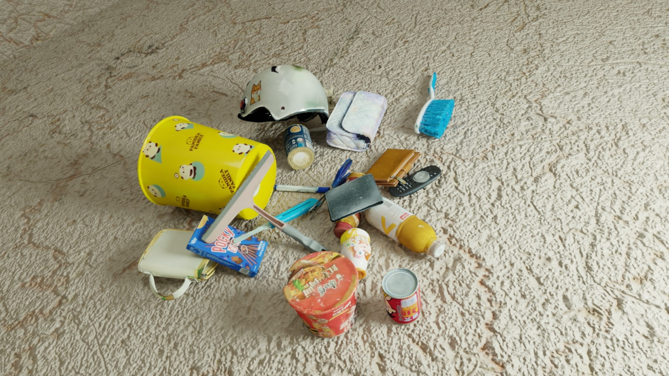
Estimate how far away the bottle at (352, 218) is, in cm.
109.5
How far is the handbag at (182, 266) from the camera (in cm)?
104.8
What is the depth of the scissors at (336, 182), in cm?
113.1
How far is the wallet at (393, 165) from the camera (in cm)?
116.8
